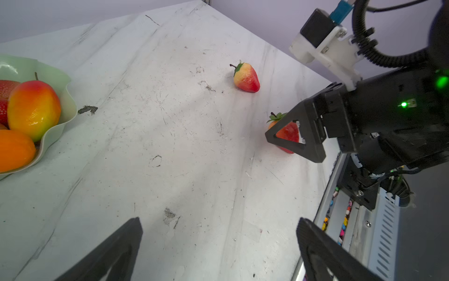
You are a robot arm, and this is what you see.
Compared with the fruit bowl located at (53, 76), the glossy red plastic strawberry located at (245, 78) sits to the right in the photo.
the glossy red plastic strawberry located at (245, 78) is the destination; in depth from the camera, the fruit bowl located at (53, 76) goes farther
